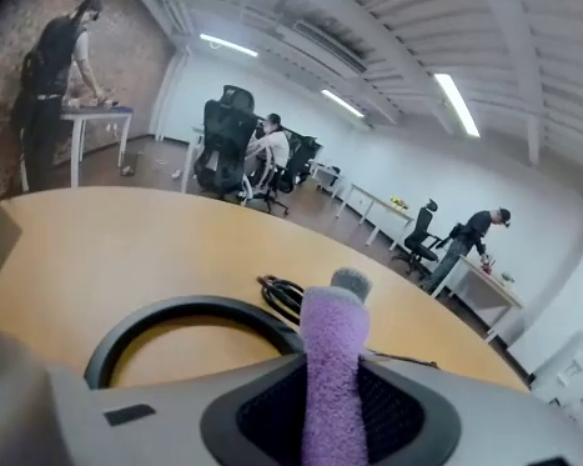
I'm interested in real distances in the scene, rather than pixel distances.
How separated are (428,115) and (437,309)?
4.821 metres

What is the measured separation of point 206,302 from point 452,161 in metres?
4.147

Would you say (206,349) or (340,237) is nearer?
(206,349)

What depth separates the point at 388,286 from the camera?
0.302m

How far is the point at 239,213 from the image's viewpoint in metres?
0.341

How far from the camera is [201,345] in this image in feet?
0.398

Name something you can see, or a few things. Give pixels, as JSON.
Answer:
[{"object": "coiled black cable", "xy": [284, 292]}]

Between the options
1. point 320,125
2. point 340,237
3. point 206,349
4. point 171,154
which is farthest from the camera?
point 320,125

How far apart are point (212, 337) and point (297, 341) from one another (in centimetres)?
6.6

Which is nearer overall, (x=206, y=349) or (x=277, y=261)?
(x=206, y=349)

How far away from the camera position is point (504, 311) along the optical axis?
1452 millimetres

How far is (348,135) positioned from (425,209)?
387.6 centimetres

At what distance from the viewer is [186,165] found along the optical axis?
1.993 m

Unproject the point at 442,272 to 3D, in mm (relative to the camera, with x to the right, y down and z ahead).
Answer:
(1985, 483, 1943)

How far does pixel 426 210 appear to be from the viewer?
2.482 meters

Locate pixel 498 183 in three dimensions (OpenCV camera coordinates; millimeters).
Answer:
(3142, -958, 1856)

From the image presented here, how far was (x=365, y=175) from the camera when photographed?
4765mm

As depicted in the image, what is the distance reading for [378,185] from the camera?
13.979 ft
